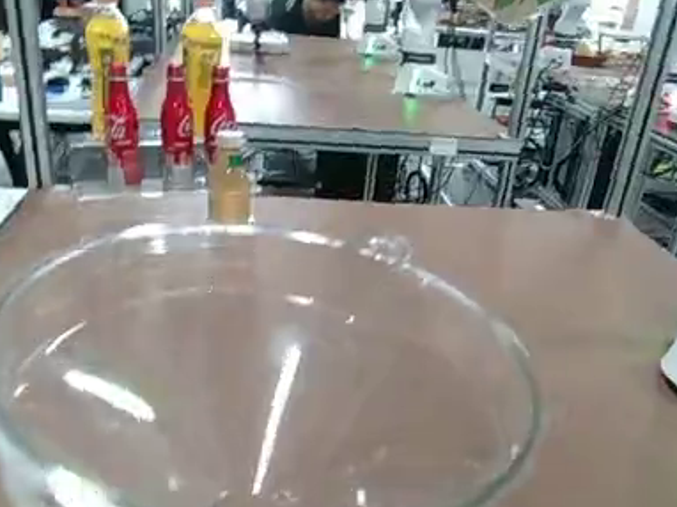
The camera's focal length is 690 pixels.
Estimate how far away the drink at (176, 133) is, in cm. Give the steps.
Real size ≈ 19.2 cm
Opposite edges: (176, 64), (176, 188)
Apparent size = 188 - 64 = 124 px
Depth = focal length × real size / apparent size = 690 × 19.2 / 124 = 106.8 cm
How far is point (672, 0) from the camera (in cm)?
137.8
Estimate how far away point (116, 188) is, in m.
1.11
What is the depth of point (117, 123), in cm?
104.7
